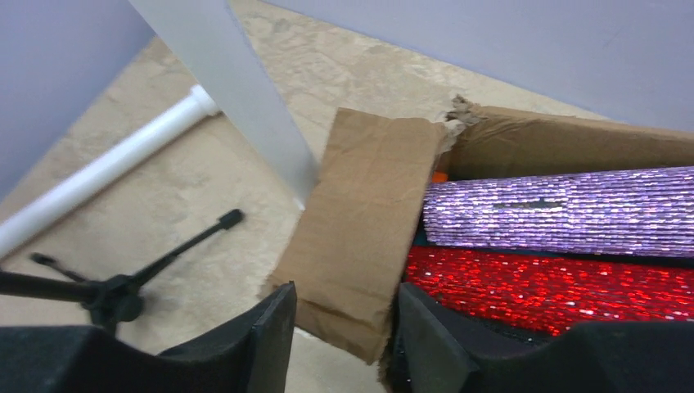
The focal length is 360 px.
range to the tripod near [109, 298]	10.9 in
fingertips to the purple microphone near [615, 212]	4.6 in
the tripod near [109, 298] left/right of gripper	left
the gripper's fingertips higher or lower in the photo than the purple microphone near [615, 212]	lower
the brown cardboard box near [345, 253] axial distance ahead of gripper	0.8 in
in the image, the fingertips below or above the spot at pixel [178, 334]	above
